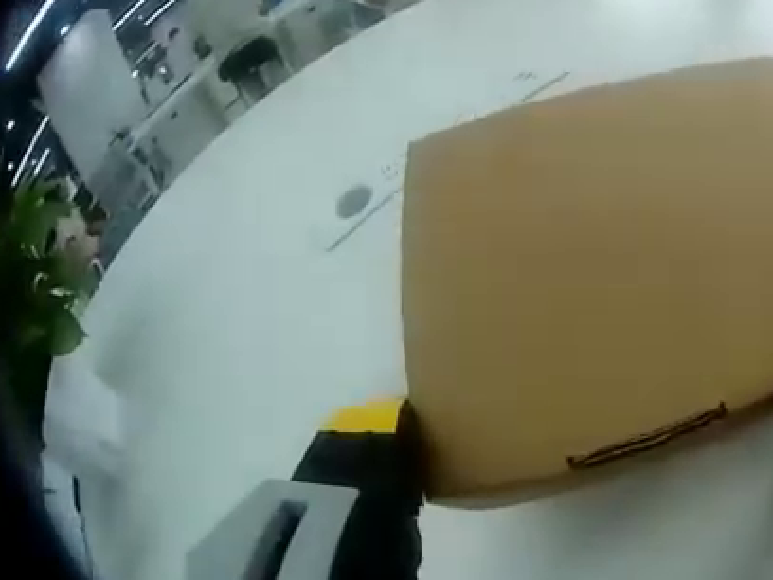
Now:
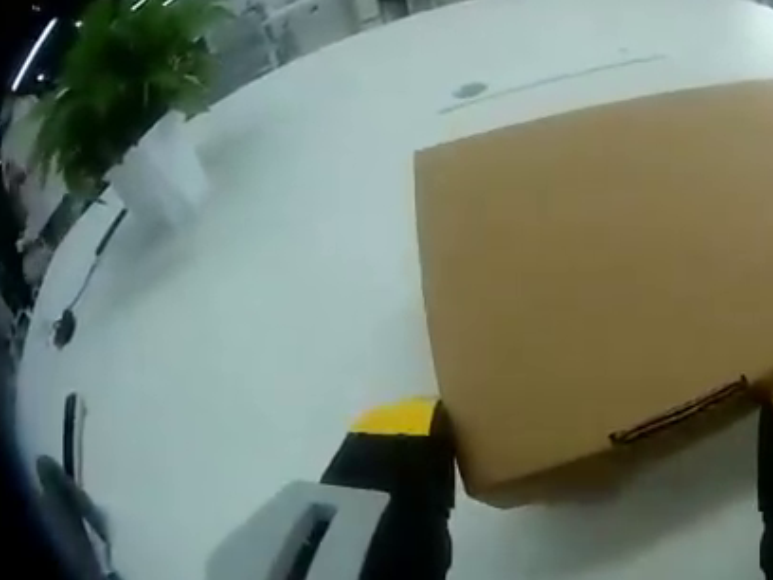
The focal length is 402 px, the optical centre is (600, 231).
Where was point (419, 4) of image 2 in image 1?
[275, 74]
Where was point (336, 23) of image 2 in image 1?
[201, 122]
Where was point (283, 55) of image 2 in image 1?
[160, 174]
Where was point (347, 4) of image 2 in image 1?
[205, 97]
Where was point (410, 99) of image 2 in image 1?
[286, 233]
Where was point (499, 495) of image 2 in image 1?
on the gripper
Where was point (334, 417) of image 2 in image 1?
out of view
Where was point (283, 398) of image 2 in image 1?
out of view
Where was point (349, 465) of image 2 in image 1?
on the gripper
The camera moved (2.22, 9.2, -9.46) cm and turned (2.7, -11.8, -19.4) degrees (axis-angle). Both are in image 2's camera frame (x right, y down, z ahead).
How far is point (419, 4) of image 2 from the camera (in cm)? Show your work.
Same point in image 1: (275, 74)
Lens distortion: too large to triangulate
Depth by eye: about 216.6 cm
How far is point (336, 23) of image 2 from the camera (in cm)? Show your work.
Same point in image 1: (201, 122)
Lens distortion: too large to triangulate
Depth by eye: about 213.5 cm
